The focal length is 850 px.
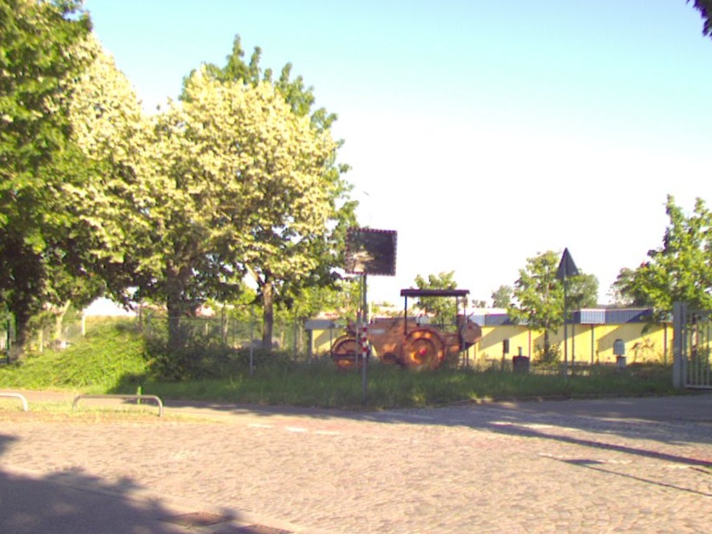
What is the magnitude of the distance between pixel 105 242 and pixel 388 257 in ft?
35.9

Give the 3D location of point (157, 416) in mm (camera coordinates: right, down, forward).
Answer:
(-3740, 2734, 15855)

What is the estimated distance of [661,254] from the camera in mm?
42183

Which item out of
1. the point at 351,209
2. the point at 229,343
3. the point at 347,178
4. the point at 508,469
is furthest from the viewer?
the point at 351,209

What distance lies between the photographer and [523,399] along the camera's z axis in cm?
1846

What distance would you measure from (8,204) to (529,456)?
13036mm

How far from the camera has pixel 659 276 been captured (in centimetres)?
4041

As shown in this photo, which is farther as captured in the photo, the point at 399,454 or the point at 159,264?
the point at 159,264

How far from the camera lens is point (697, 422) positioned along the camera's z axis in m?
14.3

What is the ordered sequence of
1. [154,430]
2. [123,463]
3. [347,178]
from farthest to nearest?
[347,178] > [154,430] > [123,463]

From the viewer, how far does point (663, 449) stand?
1110 centimetres

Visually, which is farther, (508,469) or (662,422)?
(662,422)

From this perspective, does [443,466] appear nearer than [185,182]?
Yes

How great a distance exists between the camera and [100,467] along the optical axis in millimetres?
10571

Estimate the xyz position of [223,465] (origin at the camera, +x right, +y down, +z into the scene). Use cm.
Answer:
(-164, 240, 1040)

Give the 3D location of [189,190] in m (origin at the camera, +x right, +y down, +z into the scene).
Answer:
(-5.06, -2.24, 25.95)

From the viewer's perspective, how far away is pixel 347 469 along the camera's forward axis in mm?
9922

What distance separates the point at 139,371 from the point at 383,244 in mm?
9184

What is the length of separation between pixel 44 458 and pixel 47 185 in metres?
9.06

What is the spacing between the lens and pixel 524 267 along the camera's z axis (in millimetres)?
49028

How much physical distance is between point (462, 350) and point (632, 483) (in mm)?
16025

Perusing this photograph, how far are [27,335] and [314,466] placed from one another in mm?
18895

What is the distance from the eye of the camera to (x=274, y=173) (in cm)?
2836
